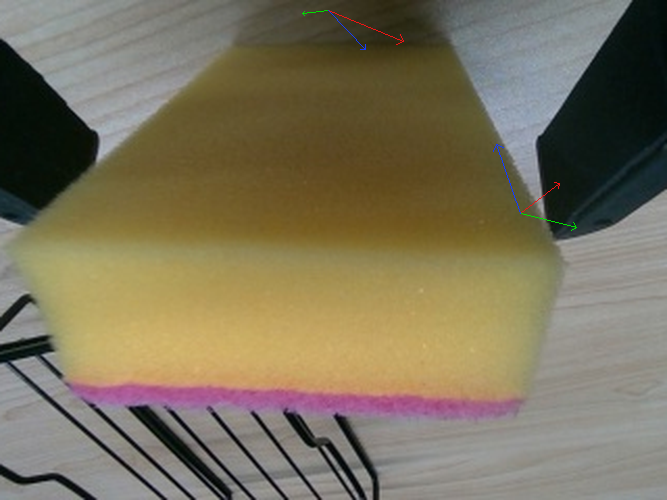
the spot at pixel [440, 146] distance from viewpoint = 7.6 centimetres
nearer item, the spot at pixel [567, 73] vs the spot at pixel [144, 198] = the spot at pixel [144, 198]
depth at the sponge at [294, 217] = 6.0 centimetres
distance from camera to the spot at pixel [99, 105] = 16.3 centimetres
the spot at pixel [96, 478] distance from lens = 31.7 centimetres
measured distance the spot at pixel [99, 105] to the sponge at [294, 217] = 13.6 centimetres
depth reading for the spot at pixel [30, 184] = 8.0 centimetres
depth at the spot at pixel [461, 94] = 9.8 centimetres
